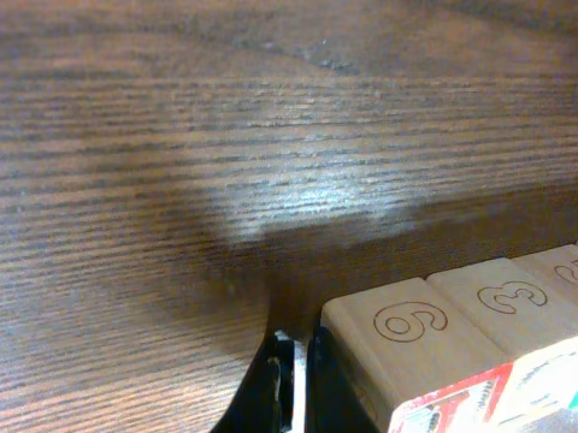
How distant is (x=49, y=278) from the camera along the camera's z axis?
6.7 cm

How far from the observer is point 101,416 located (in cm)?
8.6

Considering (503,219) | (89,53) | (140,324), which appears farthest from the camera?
(503,219)

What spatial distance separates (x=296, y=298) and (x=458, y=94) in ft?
0.185

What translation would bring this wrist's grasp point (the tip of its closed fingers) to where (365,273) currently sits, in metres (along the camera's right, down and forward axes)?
(0.021, -0.020, 0.000)

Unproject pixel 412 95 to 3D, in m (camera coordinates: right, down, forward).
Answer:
(0.024, -0.024, 0.077)

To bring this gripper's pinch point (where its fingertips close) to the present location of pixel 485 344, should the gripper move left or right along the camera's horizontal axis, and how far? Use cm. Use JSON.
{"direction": "right", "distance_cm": 4.5}

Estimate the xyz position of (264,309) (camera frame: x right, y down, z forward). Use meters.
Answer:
(-0.006, 0.021, 0.089)

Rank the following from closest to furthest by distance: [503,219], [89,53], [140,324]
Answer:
[89,53], [140,324], [503,219]

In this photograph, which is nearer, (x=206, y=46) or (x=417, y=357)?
(x=206, y=46)

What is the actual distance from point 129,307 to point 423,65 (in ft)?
0.241

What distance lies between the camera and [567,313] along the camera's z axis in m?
0.094

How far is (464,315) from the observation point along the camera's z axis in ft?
0.304

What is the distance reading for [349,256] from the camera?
0.091m

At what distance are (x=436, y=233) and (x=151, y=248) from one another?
6.8cm

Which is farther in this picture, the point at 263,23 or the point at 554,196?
the point at 554,196

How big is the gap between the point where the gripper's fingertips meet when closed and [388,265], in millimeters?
34

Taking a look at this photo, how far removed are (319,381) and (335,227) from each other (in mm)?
32

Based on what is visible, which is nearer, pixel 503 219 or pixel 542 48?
pixel 542 48

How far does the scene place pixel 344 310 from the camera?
0.301 feet

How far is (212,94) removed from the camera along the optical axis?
6.3 centimetres

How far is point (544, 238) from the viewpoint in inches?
4.63

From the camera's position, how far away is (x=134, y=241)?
0.070 m

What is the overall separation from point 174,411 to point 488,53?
106 mm

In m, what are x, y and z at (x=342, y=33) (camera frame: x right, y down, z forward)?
(0.009, -0.031, 0.066)

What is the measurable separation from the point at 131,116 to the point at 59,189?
0.054 feet
